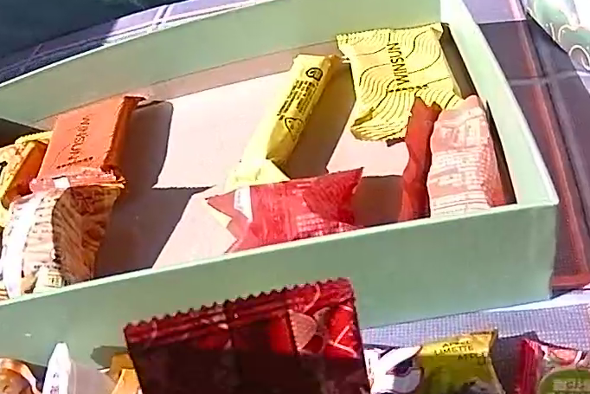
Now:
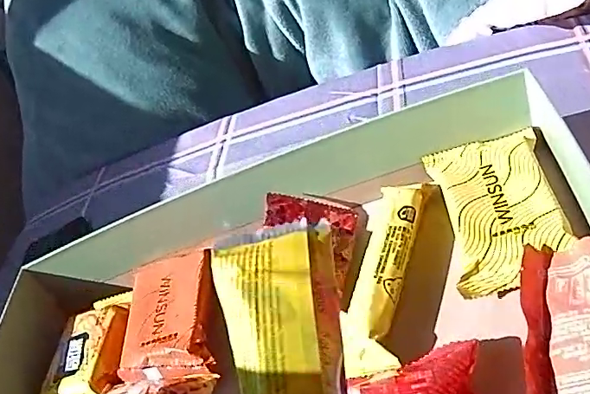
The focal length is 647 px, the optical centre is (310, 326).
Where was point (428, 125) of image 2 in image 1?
[345, 2]
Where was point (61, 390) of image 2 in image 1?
out of view
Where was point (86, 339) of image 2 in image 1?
[4, 166]
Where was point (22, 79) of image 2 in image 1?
out of view
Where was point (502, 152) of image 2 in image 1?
[409, 36]
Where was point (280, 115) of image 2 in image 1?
[214, 6]
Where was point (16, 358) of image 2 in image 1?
out of view
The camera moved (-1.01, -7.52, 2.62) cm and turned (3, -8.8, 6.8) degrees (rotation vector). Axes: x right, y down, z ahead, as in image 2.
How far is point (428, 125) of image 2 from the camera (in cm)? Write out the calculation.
Same point in image 1: (345, 2)
Lens distortion: too large to triangulate
Estimated depth ≈ 36.9 cm
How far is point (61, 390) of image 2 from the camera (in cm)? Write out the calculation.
Same point in image 1: out of view, so can't triangulate
Estimated depth ≈ 39.3 cm
